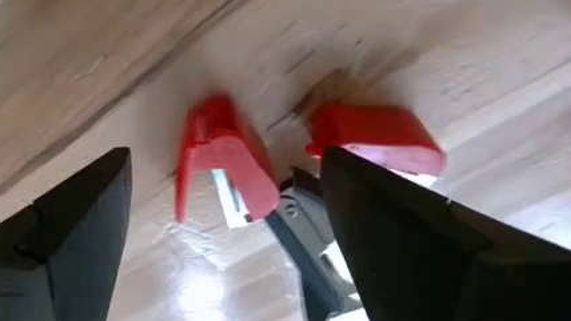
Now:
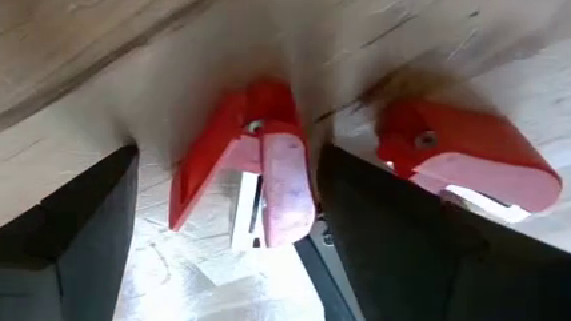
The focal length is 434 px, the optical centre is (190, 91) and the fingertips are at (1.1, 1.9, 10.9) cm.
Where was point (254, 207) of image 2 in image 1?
[231, 192]
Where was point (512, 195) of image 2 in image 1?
[419, 166]
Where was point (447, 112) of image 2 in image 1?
[360, 111]
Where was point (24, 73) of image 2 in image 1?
[50, 124]
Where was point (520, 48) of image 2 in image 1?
[402, 60]
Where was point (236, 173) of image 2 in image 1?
[213, 176]
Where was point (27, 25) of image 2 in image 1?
[48, 92]
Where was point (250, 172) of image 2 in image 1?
[217, 168]
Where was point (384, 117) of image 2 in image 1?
[314, 121]
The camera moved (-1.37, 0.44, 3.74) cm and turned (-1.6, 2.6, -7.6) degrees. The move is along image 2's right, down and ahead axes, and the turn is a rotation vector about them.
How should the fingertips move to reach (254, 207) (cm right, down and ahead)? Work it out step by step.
Same point in image 1: (231, 192)
Lens distortion: small
Corrected for the turn = (231, 192) rotated by (1.6, -2.6, 7.6) degrees = (198, 182)
Shift in x = 198 - 254 = -56 px
Pixels from centre = 198 - 190 = 8 px
Depth = (focal length * move right - pixels from centre * move ahead) / shift = (434 * (-1.37) - 8 * 3.74) / (-56) = (-594.58 - 29.92) / (-56) = -624.5 / (-56) = 11.2 cm
Right of the camera = (x - centre x) * depth / focal length = (254 - 190) * 11.2 / 434 = 1.7 cm
Down from the camera = (y - centre y) * depth / focal length = (207 - 91) * 11.2 / 434 = 3.0 cm
From the fingertips = (right, down, depth) - fingertips = (1.7, 3.0, 11.2) - (1.1, 1.9, 10.9) = (0.6, 1.1, 0.3) cm
Would the fingertips close on that exact spot? maybe
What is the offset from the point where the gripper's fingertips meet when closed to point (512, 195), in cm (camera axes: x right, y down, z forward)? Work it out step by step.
Same point in image 1: (419, 166)
Lens distortion: small
Corrected for the turn = (419, 166) rotated by (1.6, -2.6, 7.6) degrees = (383, 180)
Shift in x = 383 - 512 = -129 px
Pixels from centre = 383 - 190 = 193 px
Depth = (focal length * move right - pixels from centre * move ahead) / shift = (434 * (-1.37) - 193 * 3.74) / (-129) = (-594.58 - 721.82) / (-129) = -1316.4 / (-129) = 10.2 cm
Right of the camera = (x - centre x) * depth / focal length = (512 - 190) * 10.2 / 434 = 7.6 cm
Down from the camera = (y - centre y) * depth / focal length = (195 - 91) * 10.2 / 434 = 2.4 cm
From the fingertips = (right, down, depth) - fingertips = (7.6, 2.4, 10.2) - (1.1, 1.9, 10.9) = (6.5, 0.5, -0.7) cm
Would the fingertips close on that exact spot? no
